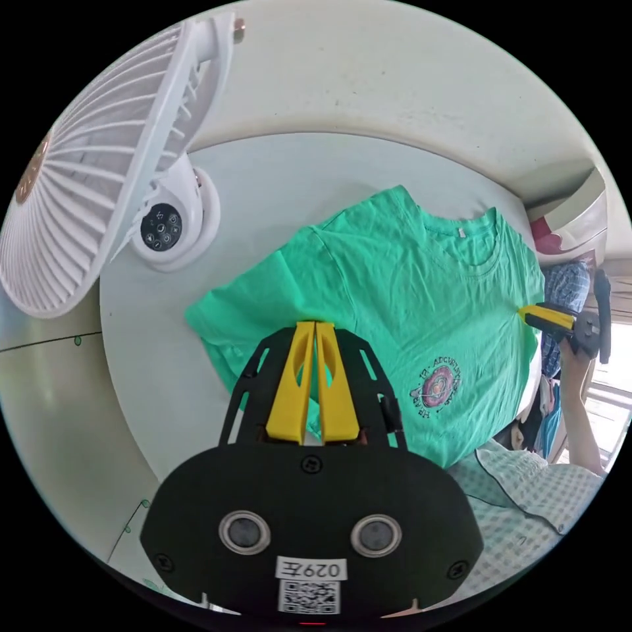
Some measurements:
Question: Which of these two is further from the camera: pixel [344, 409], pixel [349, 178]?
Answer: Pixel [349, 178]

Question: Report the point-to-point distance between pixel [422, 434] and pixel [349, 178]. Roughly is fine. Don't use digits.
Answer: Thirty-seven centimetres

Question: What is the distance between the camera and pixel [422, 434]? Roughly is fine. Don't use digits.
Answer: Twenty-three centimetres

Question: From where this photo was taken, how far away is pixel [184, 210]? Roughly is fine. Don't use digits.
Answer: Thirteen centimetres

